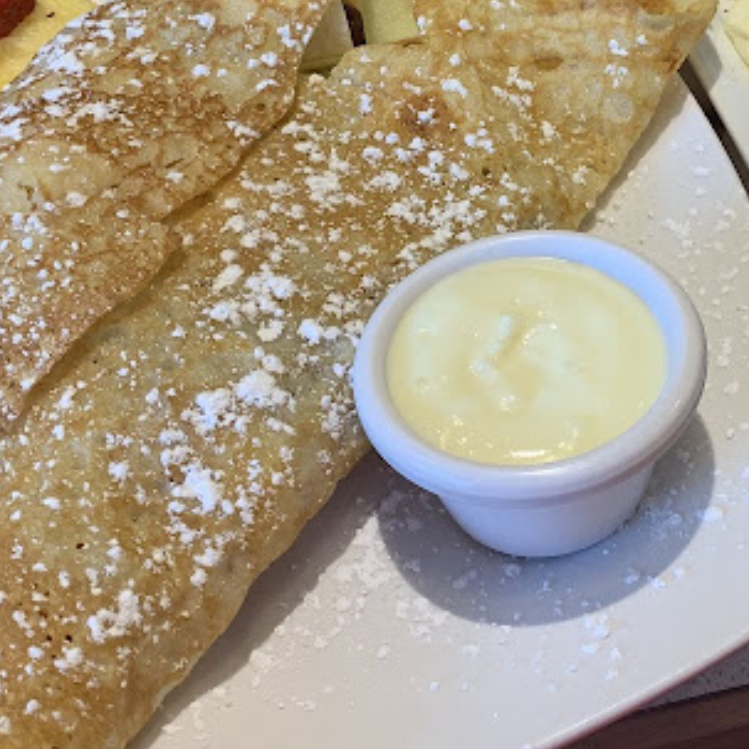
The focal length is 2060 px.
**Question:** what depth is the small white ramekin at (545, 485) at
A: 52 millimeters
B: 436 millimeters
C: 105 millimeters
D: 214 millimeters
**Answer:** B

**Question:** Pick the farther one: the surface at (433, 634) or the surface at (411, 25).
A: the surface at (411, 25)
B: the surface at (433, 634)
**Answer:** A

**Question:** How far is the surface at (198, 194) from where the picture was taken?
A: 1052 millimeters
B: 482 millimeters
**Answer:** B

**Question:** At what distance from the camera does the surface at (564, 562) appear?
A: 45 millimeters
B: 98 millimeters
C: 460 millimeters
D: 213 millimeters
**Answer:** C

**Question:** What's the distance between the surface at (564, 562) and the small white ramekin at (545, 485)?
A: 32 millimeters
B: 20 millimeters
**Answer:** A

